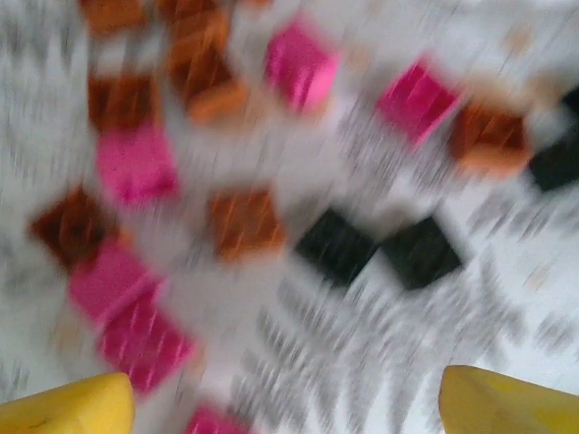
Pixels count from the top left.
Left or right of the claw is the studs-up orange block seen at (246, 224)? left
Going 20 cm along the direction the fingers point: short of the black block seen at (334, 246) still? no
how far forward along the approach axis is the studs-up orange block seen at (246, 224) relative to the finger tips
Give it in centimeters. 9.6 cm
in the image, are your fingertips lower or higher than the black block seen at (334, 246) lower
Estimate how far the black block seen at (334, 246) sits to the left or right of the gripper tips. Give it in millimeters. 23 mm right
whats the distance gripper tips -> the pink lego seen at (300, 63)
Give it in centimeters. 15.4 cm
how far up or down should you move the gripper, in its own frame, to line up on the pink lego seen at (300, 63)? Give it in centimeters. 6.7 cm up
